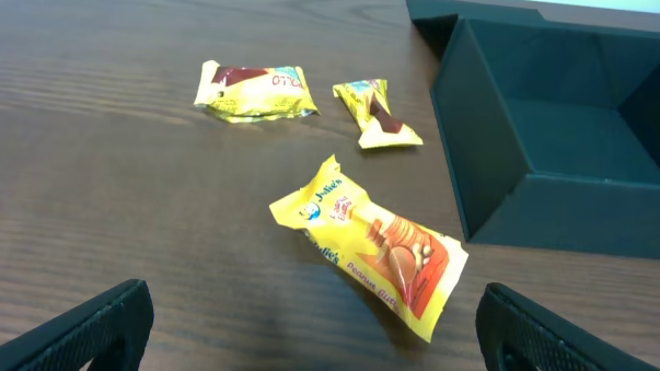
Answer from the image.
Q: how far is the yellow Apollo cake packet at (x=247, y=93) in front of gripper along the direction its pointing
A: Looks like 22.7 cm.
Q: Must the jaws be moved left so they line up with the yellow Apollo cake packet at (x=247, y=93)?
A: Yes
